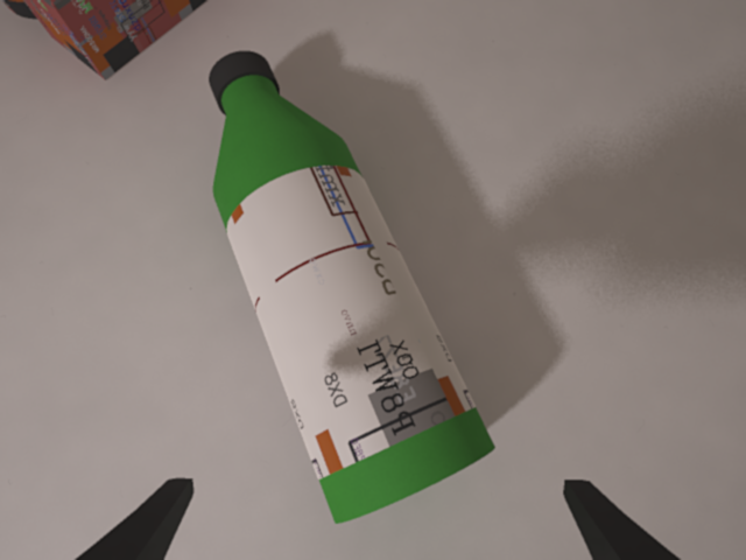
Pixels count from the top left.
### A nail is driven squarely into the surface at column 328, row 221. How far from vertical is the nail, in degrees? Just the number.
12

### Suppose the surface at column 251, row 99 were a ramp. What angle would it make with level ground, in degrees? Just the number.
25

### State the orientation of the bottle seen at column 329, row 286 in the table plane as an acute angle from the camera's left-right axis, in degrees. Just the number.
66

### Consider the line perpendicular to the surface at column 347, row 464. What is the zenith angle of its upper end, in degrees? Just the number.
38

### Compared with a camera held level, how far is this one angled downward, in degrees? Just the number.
70

